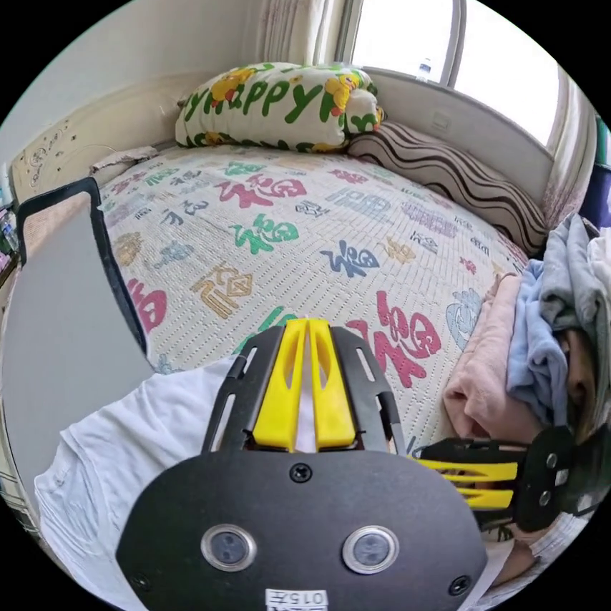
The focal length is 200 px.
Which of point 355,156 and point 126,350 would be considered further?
point 355,156

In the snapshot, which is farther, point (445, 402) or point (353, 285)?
point (353, 285)

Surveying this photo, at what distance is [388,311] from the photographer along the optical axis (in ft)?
0.924

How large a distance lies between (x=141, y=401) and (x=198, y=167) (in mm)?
858

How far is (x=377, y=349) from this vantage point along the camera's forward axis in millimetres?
240

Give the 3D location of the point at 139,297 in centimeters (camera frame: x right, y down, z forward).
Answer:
(-26.7, -1.6, 25.9)

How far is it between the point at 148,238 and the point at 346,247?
1.384 ft

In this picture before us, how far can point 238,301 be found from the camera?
0.882 ft

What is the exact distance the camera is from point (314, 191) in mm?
502

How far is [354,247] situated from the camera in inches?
14.21

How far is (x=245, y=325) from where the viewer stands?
9.80 inches

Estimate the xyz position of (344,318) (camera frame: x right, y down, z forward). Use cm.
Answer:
(5.2, 1.7, 26.7)

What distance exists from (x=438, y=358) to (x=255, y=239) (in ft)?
1.172

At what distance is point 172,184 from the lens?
53.5 centimetres

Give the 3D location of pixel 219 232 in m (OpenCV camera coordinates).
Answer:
(-0.167, -0.144, 0.357)

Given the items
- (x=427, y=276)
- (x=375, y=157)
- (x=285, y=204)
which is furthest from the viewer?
(x=375, y=157)

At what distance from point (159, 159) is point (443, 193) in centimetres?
151.5

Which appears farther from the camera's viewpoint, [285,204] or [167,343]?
[285,204]

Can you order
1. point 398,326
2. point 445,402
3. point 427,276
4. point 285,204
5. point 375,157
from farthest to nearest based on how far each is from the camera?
point 375,157 > point 285,204 > point 427,276 > point 398,326 > point 445,402

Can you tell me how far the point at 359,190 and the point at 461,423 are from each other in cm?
61.8

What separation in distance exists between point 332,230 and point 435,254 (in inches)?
9.49

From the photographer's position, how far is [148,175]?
2.083ft

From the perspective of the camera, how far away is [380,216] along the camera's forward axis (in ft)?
1.498
